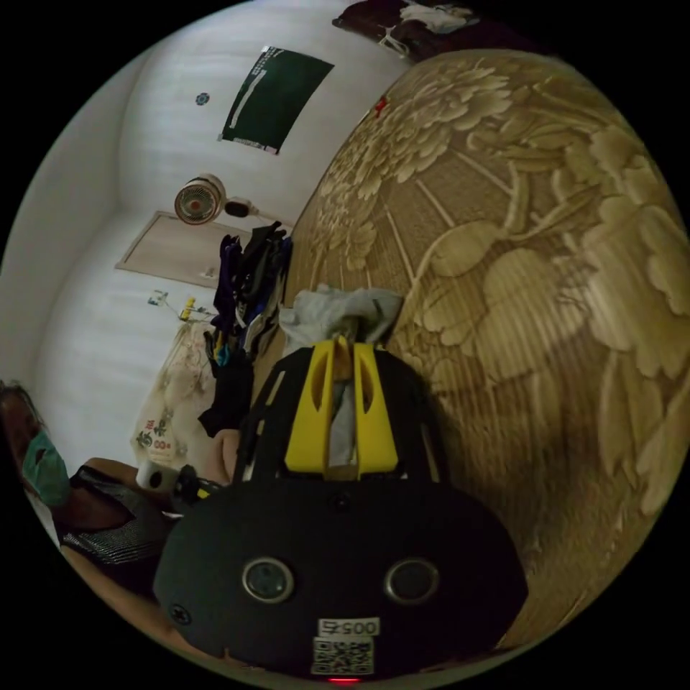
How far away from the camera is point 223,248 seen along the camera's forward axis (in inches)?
25.44

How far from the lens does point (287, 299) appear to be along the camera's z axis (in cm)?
67.0

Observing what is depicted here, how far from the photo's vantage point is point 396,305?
0.194 m

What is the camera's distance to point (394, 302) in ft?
0.632

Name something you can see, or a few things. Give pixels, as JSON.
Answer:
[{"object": "fan", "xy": [199, 200]}, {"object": "mat", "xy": [539, 287]}, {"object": "gray shirt", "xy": [338, 305]}]

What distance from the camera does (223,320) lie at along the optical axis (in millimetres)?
710

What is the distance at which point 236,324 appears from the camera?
2.383 feet
